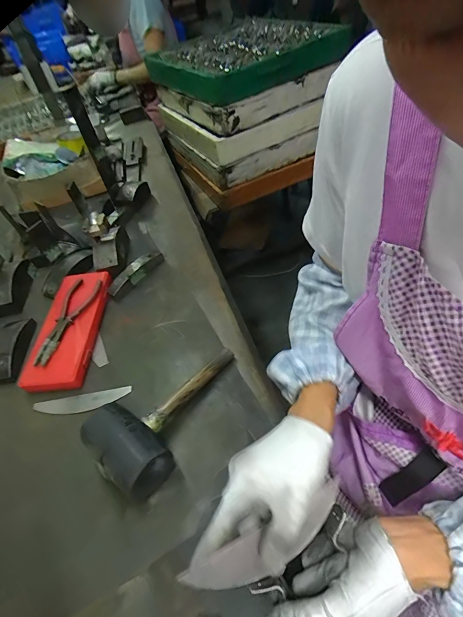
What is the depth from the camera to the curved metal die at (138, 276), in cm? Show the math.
Edges: (110, 296), (159, 251)
True span across the line of sight ≈ 13.8 cm
Apparent span = sqrt((159 - 110)^2 + (296 - 251)^2) = 67 px
Focal length ≈ 330 px
Depth = focal length * true span / apparent span = 330 * 13.8 / 67 = 68.0 cm
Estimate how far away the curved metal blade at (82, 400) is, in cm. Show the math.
Edges: (33, 409), (131, 391)
True span across the line of sight ≈ 15.6 cm
Apparent span = sqrt((131 - 33)^2 + (409 - 391)^2) = 100 px
Depth = focal length * true span / apparent span = 330 * 15.6 / 100 = 51.5 cm
